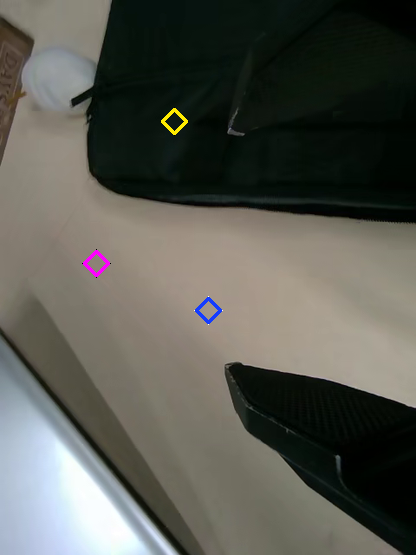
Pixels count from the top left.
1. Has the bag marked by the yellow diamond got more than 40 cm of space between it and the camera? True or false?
false
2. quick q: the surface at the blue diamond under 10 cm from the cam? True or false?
false
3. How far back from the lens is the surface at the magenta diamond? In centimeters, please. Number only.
30.4
